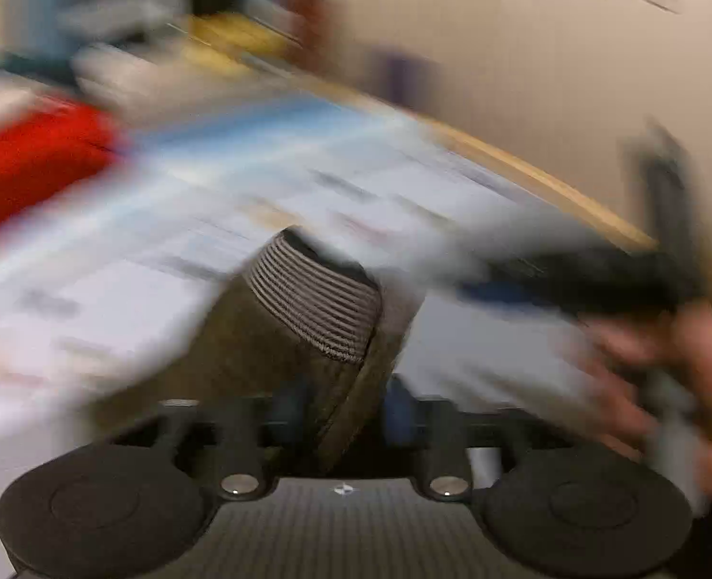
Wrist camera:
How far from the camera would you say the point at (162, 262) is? 19.3in
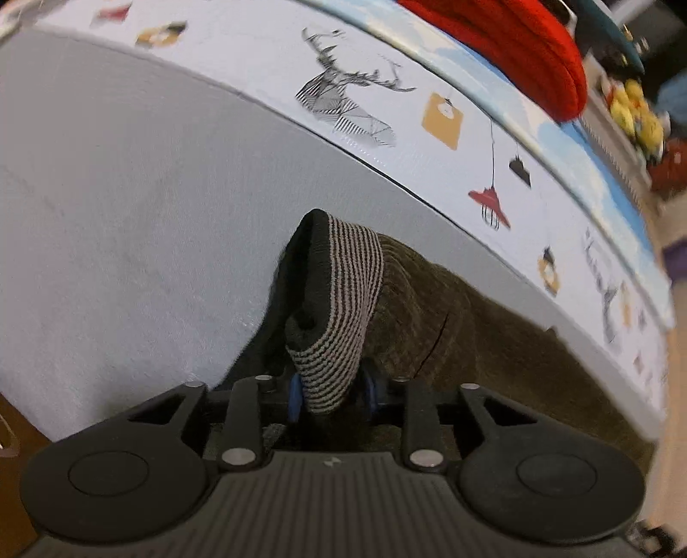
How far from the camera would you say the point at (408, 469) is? 2.3in
